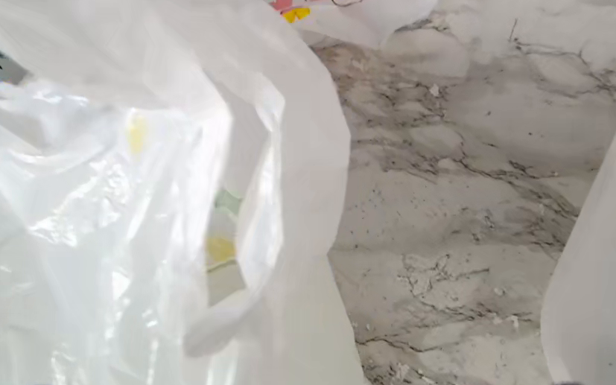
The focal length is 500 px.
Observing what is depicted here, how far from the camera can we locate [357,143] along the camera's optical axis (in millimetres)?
447

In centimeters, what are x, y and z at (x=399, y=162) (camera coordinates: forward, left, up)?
(42.5, -7.7, 2.5)

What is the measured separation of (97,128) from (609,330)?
313 millimetres

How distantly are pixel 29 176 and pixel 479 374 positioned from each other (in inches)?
11.19

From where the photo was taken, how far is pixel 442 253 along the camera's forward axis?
0.378 metres

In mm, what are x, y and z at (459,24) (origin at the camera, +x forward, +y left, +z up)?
(471, -144, 151)

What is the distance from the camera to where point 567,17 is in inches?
17.06

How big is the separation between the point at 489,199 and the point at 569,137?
0.250 ft

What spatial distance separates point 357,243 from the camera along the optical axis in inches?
15.91

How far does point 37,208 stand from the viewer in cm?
17.6

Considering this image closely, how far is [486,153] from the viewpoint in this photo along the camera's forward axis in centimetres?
40.2

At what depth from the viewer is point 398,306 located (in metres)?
0.371

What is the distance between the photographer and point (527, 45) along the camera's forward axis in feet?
1.426

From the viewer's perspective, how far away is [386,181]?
42.1 cm

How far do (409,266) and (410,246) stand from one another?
0.047 ft

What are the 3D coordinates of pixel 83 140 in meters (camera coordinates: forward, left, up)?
(0.162, 0.075, 0.017)
